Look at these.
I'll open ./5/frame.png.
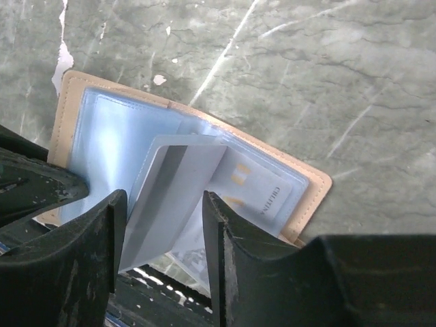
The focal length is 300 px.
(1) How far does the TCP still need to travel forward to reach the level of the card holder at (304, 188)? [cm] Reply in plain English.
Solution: Around 1.1 centimetres to go.
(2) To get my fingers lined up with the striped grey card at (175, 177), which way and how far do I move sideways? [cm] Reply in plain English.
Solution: Something like 0.5 centimetres to the right.
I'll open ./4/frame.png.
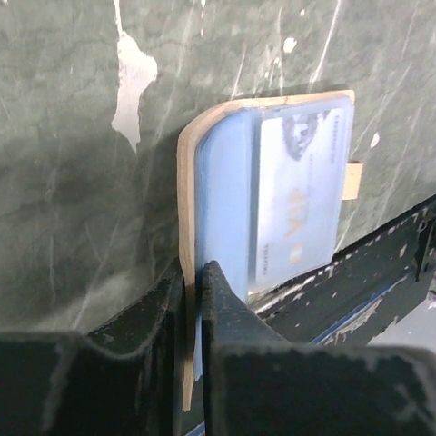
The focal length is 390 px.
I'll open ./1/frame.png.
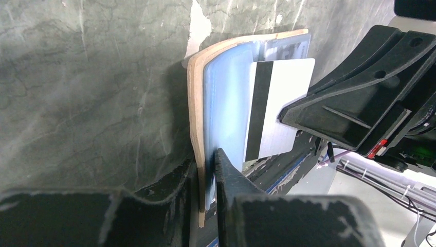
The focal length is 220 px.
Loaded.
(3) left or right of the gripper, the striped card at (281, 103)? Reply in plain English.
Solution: The answer is right.
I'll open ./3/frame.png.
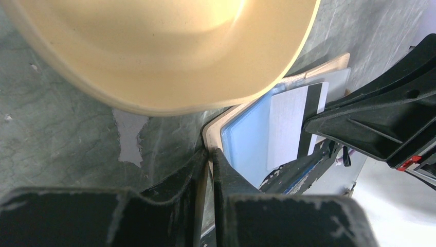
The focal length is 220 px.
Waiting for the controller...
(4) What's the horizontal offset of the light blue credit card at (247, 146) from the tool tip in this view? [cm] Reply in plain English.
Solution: It's 2.9 centimetres to the right.
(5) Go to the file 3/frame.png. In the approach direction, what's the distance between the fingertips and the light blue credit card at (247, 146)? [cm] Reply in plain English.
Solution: 1.5 centimetres ahead.
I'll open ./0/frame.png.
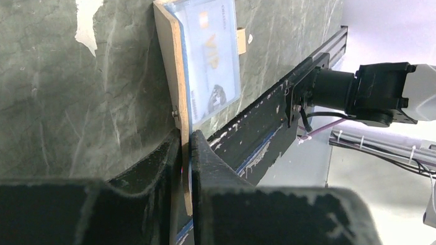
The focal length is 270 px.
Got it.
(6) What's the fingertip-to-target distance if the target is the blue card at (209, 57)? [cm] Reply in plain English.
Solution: Roughly 7.8 centimetres.
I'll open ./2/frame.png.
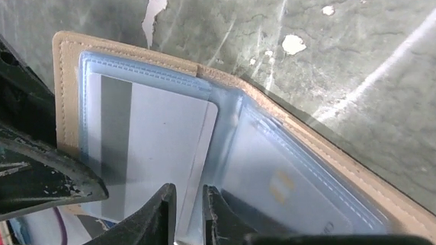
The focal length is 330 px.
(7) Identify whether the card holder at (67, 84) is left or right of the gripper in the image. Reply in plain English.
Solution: Confirmed: left.
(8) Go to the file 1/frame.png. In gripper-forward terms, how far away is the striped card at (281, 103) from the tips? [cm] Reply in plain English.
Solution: Around 4.4 centimetres forward.
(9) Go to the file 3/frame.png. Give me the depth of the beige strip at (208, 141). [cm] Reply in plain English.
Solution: Roughly 14.5 centimetres.
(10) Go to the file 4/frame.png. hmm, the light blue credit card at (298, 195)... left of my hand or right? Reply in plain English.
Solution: Right, I think.
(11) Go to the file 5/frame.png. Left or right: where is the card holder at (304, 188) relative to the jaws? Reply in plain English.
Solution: Easy: right.
